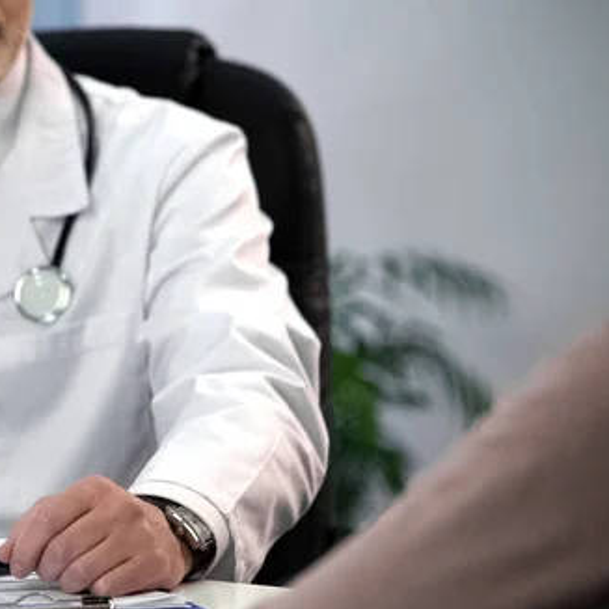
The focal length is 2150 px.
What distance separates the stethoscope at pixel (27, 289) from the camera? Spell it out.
one hundred sixty-eight centimetres

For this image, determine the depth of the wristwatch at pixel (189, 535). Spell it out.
one hundred thirty-two centimetres

